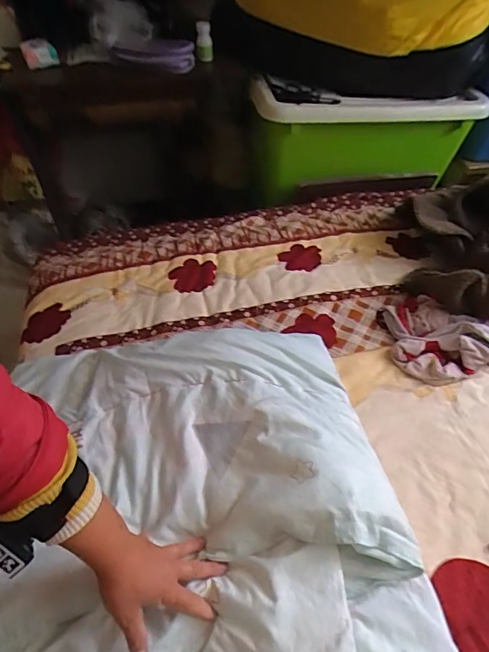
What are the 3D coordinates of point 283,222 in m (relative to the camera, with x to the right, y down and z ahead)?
(0.105, -0.274, 1.155)

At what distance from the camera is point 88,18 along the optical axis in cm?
106.4

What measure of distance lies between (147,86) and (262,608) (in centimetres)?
105.0

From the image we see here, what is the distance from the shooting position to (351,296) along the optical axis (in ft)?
3.296

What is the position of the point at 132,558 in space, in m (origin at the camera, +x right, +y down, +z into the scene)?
(-0.120, 0.247, 0.463)

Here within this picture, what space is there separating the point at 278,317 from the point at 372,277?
27.5 centimetres

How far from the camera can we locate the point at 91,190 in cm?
179.4

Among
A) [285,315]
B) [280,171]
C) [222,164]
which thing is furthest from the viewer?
[222,164]

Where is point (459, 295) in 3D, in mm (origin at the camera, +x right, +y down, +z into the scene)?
(453, -63, 916)

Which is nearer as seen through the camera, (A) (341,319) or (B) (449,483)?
(B) (449,483)

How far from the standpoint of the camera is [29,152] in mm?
1311

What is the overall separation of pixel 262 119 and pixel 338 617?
1048 mm

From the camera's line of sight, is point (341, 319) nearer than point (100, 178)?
Yes

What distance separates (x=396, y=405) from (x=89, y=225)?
4.092 feet

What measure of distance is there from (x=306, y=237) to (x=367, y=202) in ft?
0.990

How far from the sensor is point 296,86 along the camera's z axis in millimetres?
1183

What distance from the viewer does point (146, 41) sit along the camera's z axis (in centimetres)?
101.9

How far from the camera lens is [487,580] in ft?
2.048

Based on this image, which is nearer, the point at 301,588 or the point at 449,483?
the point at 301,588

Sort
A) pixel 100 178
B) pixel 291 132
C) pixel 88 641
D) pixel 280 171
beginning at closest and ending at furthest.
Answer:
1. pixel 88 641
2. pixel 291 132
3. pixel 280 171
4. pixel 100 178

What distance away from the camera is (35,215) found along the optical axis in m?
1.474

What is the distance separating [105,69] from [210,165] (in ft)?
1.688

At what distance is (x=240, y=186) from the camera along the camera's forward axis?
1453 mm
